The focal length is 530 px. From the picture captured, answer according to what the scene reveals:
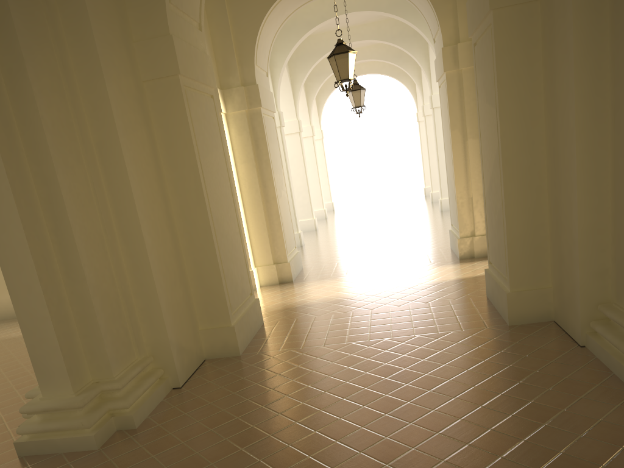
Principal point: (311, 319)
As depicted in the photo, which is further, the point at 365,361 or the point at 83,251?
the point at 365,361

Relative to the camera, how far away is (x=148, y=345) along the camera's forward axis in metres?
6.31

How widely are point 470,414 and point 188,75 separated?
17.0ft

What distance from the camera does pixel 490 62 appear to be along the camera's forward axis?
6.12 m

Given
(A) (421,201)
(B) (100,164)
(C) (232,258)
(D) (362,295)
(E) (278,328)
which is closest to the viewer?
(B) (100,164)

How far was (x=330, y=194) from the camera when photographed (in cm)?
2733

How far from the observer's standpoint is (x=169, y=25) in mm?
6231

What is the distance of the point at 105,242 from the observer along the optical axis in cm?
578

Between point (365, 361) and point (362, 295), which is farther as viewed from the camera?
point (362, 295)

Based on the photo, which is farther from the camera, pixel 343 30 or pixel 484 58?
pixel 343 30

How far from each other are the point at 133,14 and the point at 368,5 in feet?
33.8

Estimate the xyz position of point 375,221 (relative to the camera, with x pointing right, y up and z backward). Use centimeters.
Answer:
(236, 362, -1978)

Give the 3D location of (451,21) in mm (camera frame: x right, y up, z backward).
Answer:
(2557, 5440, -9758)

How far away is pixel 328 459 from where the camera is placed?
4323 millimetres

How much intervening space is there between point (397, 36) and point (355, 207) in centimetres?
991

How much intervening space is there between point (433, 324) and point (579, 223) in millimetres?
2366

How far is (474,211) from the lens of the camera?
416 inches

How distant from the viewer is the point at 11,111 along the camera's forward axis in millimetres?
4926

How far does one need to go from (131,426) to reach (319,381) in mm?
2033

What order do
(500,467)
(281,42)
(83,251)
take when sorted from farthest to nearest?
(281,42), (83,251), (500,467)

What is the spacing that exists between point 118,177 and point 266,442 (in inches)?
129

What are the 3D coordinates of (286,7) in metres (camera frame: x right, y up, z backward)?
(-0.52, 6.22, -10.66)

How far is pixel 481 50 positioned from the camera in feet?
21.5
